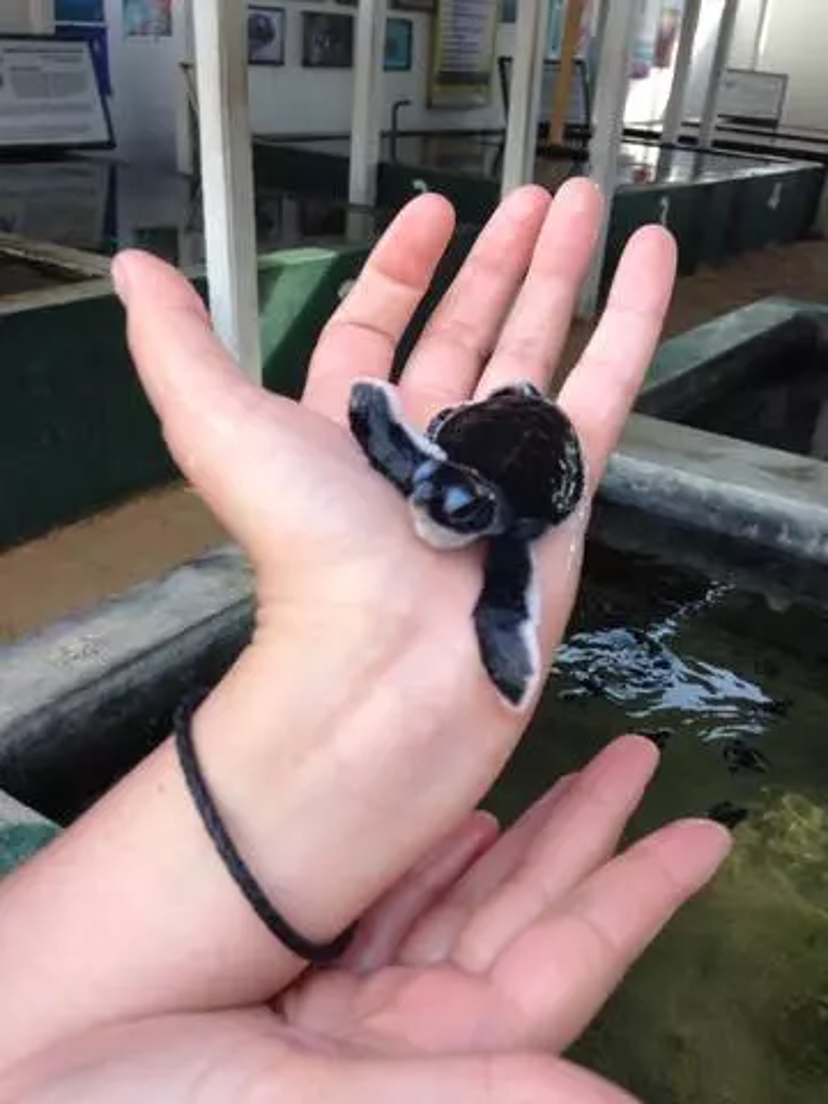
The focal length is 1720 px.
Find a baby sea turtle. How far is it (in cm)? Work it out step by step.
Pixel: (484, 500)
Opposite edges: (449, 408), (532, 691)
Apparent span = √((532 − 449)² + (691 − 408)²) = 295 px
True span ≈ 7.0 cm
Depth = focal length × true span / apparent span = 1720 × 7.0 / 295 = 40.8 cm
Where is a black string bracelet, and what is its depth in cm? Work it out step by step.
Pixel: (233, 854)
Opposite edges: (175, 711), (316, 964)
Apparent span = √((316 − 175)² + (964 − 711)²) = 290 px
True span ≈ 6.6 cm
Depth = focal length × true span / apparent span = 1720 × 6.6 / 290 = 39.1 cm
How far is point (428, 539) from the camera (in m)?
0.401
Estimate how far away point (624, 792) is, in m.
0.438
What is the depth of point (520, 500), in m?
0.409
